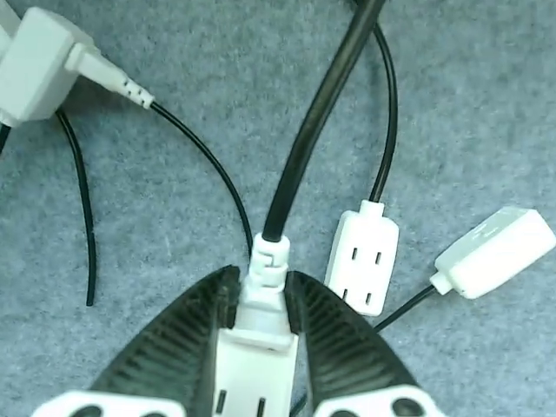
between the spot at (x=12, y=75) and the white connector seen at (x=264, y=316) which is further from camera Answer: The spot at (x=12, y=75).
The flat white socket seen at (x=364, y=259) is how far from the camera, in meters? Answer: Depth: 0.197 m.
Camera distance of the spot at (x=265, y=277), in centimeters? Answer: Depth: 11.9 cm.
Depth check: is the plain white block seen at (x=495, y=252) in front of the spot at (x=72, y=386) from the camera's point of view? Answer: yes
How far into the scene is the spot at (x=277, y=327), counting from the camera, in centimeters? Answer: The spot at (x=277, y=327) sits about 11.9 cm away.
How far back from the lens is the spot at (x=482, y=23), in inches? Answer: Approximately 7.8 in.
